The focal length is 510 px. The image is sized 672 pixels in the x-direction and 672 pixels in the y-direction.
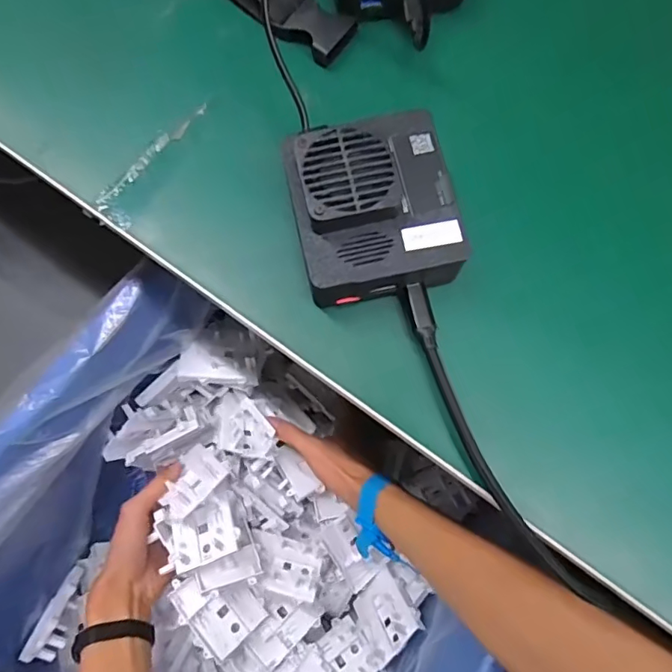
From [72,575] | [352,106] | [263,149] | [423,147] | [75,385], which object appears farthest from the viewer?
[72,575]

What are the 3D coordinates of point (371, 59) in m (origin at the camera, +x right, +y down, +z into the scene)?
(0.020, -0.157, 0.287)

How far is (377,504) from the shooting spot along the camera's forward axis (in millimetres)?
442

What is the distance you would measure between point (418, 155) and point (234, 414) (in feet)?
1.224

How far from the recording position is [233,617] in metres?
0.498

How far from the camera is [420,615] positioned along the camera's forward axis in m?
0.495

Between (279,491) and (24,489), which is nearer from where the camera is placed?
(24,489)

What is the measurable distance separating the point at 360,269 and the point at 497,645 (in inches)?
10.63

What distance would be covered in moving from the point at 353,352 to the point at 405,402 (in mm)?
34

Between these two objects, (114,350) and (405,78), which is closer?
(405,78)

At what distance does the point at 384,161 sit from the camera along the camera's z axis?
0.217 metres

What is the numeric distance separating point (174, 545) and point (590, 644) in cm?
35.4

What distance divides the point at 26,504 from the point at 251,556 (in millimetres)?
205

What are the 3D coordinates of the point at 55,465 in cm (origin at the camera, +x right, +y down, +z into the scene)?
(-23.9, 11.0, 43.2)

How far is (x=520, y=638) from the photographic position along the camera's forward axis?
1.025ft

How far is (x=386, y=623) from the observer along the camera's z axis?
0.506 meters

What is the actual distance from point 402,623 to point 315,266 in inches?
16.51

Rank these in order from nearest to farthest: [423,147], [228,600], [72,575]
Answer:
1. [423,147]
2. [228,600]
3. [72,575]

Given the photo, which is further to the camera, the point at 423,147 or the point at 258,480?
the point at 258,480

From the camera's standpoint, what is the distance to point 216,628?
49.0cm

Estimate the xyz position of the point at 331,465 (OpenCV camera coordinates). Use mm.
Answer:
(-5, 124, 484)

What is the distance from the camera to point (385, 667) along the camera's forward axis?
488mm

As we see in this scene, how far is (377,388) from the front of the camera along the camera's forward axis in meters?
0.245
